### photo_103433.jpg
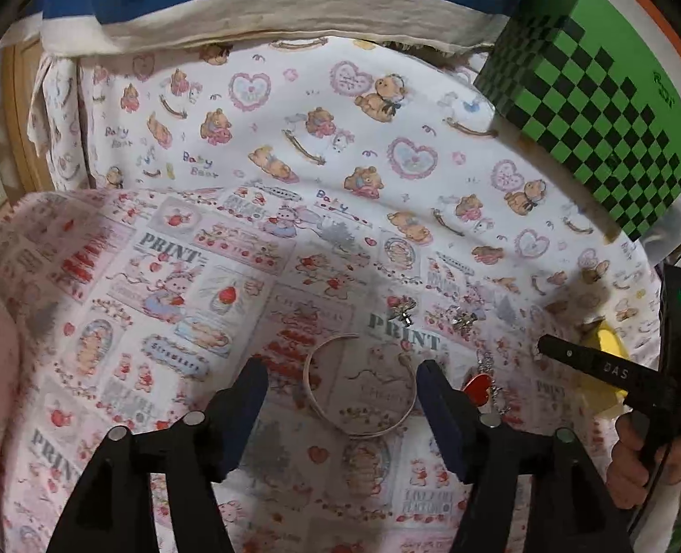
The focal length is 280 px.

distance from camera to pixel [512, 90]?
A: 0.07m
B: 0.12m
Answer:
B: 0.12m
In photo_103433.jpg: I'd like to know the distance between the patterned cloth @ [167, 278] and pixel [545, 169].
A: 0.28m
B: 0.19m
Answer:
A: 0.28m
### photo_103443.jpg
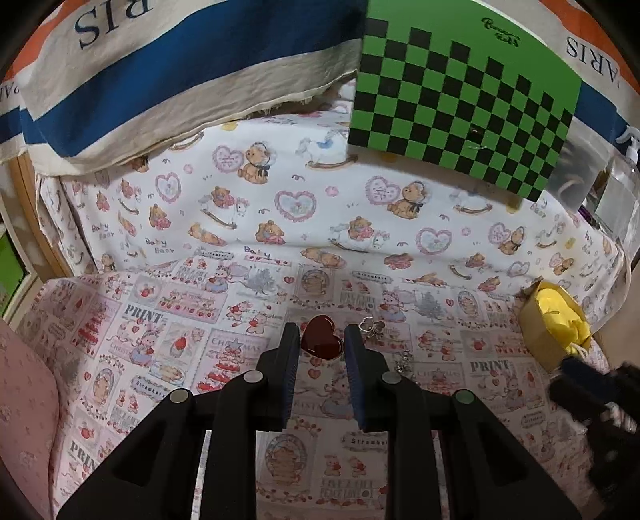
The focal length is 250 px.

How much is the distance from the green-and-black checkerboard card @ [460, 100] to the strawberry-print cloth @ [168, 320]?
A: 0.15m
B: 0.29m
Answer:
B: 0.29m
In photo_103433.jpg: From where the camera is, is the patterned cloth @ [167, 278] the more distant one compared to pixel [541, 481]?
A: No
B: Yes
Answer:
B: Yes
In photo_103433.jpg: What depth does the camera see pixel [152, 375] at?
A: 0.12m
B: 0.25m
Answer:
A: 0.12m
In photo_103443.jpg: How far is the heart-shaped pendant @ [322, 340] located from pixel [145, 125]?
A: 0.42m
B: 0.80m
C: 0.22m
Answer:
C: 0.22m
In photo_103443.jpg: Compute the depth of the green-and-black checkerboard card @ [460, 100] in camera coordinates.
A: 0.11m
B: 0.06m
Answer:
A: 0.11m
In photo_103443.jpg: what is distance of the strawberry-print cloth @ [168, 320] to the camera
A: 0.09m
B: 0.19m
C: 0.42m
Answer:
B: 0.19m
